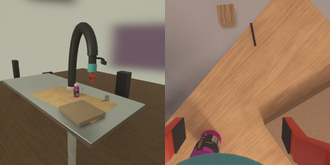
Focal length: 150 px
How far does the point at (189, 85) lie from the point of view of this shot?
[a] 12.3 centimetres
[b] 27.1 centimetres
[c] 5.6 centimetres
[b]
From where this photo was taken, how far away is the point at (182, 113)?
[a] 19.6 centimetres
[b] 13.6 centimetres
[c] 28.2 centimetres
[c]
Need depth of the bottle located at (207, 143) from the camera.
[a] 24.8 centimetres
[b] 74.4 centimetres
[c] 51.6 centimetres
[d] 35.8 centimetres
[a]
